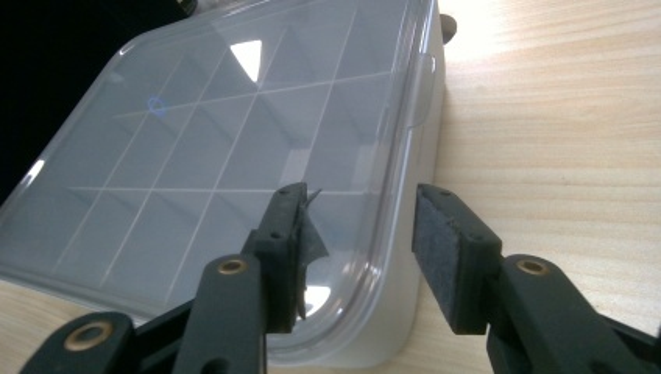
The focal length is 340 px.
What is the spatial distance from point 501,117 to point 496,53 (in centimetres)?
6.1

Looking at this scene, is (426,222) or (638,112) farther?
(638,112)

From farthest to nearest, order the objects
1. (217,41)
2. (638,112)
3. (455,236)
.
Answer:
(217,41) → (638,112) → (455,236)

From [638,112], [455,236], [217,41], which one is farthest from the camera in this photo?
[217,41]

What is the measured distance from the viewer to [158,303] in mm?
165

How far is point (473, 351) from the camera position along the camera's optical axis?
16.7cm

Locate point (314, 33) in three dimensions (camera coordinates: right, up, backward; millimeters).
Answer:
(-11, 107, -237)

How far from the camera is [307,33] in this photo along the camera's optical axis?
239 mm

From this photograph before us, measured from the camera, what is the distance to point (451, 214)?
82 mm

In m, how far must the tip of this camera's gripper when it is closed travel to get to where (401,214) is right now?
0.034

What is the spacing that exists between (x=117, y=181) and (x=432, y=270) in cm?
23.0

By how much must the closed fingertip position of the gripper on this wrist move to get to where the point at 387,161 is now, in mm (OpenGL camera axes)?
(16, 17, -32)

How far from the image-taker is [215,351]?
49 mm

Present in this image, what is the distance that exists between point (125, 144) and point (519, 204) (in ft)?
0.904

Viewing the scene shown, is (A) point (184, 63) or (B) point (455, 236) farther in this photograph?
(A) point (184, 63)

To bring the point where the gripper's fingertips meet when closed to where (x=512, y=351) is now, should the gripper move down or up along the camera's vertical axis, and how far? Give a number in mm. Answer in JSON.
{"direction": "down", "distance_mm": 25}

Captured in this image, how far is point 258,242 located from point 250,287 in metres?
0.013

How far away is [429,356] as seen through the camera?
173mm

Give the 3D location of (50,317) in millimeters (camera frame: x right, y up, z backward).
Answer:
(-252, -118, -304)

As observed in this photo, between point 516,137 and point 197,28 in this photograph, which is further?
point 197,28

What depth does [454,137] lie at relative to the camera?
0.231 m

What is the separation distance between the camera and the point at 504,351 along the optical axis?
6.5 centimetres

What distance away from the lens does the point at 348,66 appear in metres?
0.205

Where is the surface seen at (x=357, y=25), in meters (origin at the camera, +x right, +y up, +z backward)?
(0.018, 0.106, -0.222)

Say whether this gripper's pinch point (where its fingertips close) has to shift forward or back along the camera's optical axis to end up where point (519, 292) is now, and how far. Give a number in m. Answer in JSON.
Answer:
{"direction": "back", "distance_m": 0.052}

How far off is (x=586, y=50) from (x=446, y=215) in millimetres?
224

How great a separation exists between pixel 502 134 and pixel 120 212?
25.0 cm
